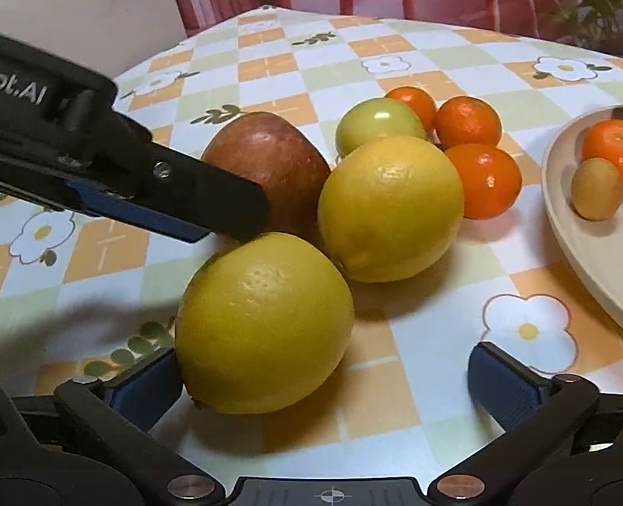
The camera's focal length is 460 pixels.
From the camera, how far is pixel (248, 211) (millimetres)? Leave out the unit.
136
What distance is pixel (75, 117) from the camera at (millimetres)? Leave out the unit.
83
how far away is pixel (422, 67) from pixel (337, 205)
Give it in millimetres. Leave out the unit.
242
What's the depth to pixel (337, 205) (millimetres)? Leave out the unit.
167
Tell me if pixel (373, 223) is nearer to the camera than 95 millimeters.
No.
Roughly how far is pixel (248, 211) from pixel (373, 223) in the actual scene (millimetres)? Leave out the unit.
48
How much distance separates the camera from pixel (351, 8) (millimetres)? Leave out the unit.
811
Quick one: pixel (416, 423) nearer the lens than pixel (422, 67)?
Yes.
